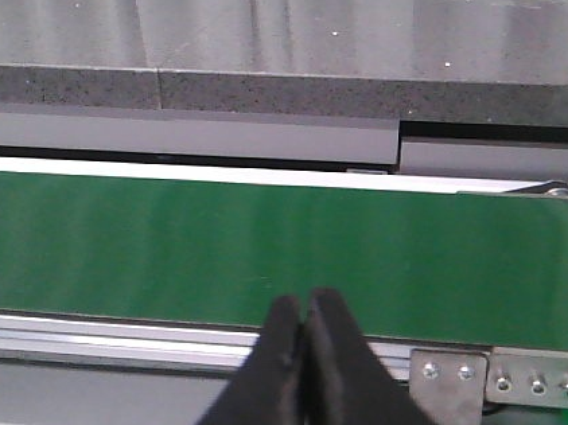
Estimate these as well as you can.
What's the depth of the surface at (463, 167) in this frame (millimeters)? About 609 mm.
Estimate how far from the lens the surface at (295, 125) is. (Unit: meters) Roughly 0.610 m from the viewpoint.
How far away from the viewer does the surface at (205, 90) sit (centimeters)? Its depth is about 59.3 cm.
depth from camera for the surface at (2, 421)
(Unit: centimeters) Approximately 36.2 cm.
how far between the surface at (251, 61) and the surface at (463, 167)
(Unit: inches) About 8.7 in, straight-line.
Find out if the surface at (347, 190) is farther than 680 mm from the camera no
